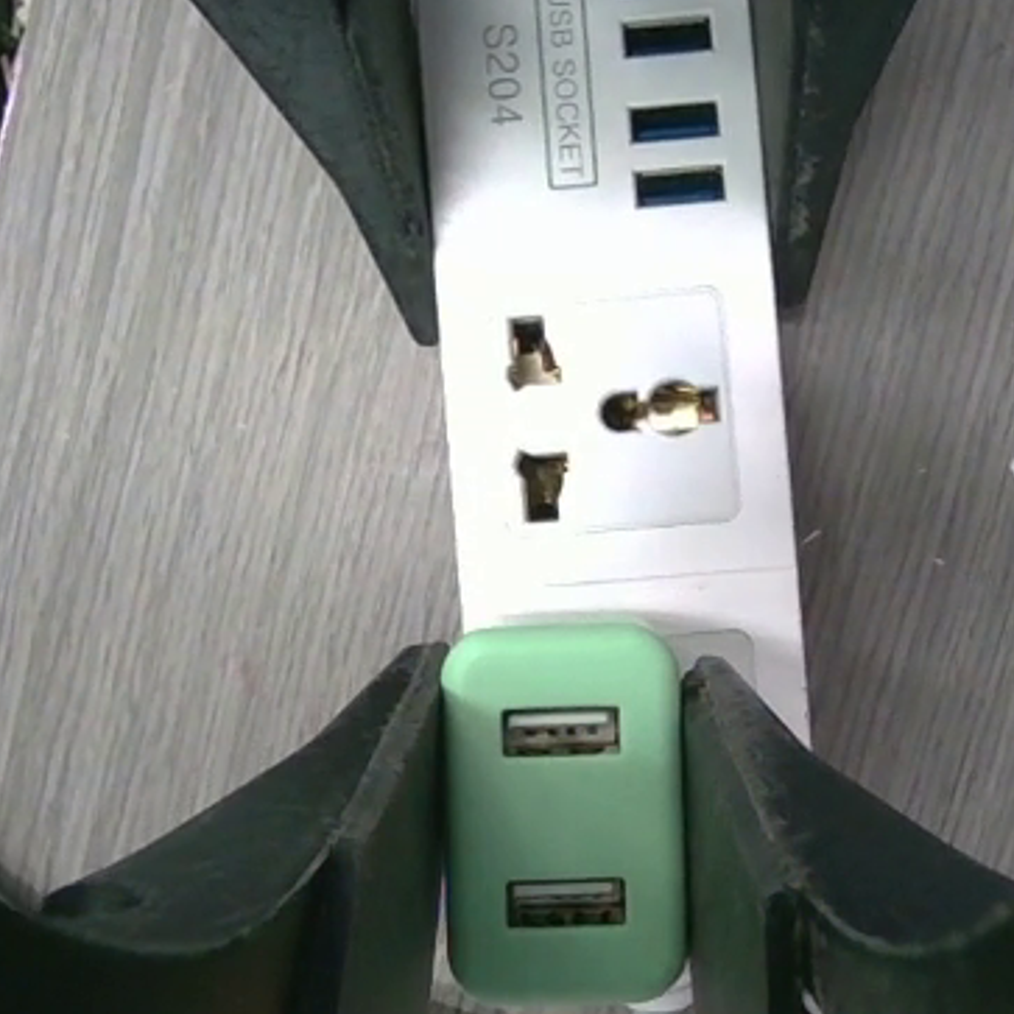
further back: the white power strip at (585, 32) or the plug at (560, 694)	The white power strip.
the plug at (560, 694) end-to-end length	3.9 cm.
the plug at (560, 694) est. width	2.4 cm.
dist the plug at (560, 694) to the white power strip at (585, 32)	10.0 cm.
